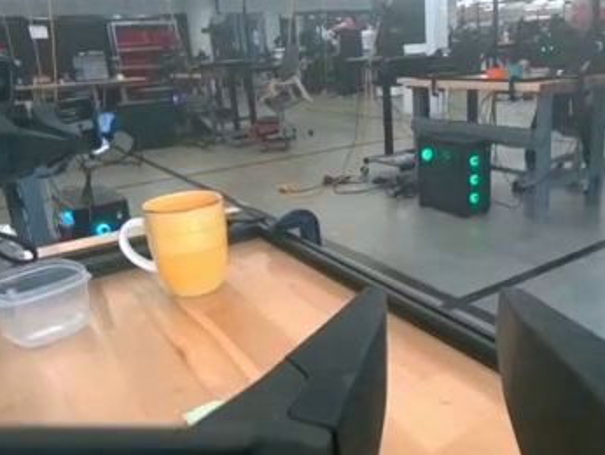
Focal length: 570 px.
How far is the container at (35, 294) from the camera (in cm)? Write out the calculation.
Real size ~ 7.9 cm
Edges: (29, 265), (48, 342)
Apparent size = sqrt((48 - 29)**2 + (342 - 265)**2) = 79 px
Distance = focal length * real size / apparent size = 570 * 7.9 / 79 = 57.0 cm
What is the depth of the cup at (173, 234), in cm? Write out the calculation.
Real size ~ 10.9 cm
Edges: (173, 195), (173, 293)
Apparent size = 293 - 195 = 98 px
Distance = focal length * real size / apparent size = 570 * 10.9 / 98 = 63.4 cm
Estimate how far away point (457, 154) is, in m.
3.608
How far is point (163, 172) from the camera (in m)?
4.690
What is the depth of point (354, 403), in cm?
7.1
